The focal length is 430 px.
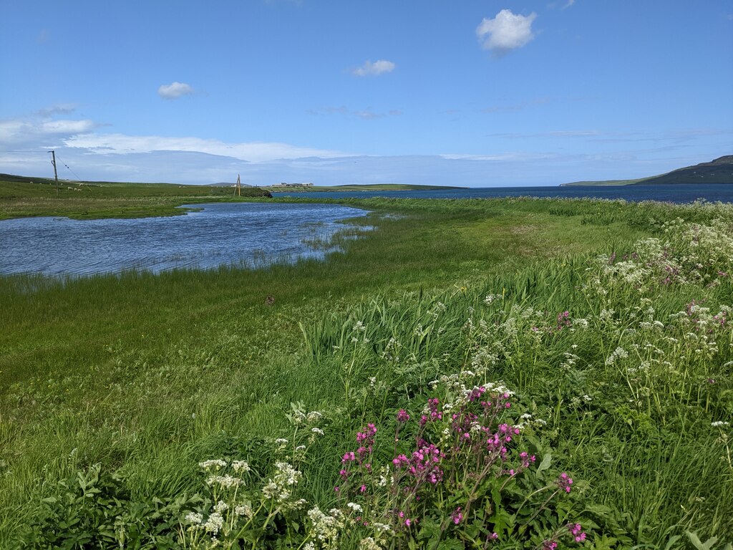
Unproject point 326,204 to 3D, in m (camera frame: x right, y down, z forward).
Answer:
(-7.00, -12.20, 74.12)

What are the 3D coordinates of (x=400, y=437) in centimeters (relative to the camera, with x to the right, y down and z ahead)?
(32, 154, 406)

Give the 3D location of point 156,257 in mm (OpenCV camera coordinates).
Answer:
(-11017, -920, 22469)

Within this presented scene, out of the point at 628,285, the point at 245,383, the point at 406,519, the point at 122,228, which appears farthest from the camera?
the point at 122,228

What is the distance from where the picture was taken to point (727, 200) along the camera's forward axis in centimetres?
7456

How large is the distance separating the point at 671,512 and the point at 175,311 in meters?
12.3

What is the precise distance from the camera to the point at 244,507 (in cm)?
243

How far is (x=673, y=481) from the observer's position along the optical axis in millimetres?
3172

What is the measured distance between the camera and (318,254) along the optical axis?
22906 mm

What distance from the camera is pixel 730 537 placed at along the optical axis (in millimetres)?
2834

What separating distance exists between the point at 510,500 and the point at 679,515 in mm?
1176

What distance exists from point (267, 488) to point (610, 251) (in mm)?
12247

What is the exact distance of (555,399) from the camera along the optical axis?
4438 mm

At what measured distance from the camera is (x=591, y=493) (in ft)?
9.93

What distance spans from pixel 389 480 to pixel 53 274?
2003cm

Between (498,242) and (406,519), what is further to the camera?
(498,242)

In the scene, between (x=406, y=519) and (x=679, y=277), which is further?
(x=679, y=277)

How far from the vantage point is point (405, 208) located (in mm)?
54312

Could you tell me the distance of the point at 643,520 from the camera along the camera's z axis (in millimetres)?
2832

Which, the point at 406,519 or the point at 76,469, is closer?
the point at 406,519

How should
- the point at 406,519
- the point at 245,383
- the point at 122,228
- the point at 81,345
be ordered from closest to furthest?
the point at 406,519, the point at 245,383, the point at 81,345, the point at 122,228

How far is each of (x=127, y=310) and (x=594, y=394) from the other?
40.9 feet

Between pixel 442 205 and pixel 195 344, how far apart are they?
155 feet
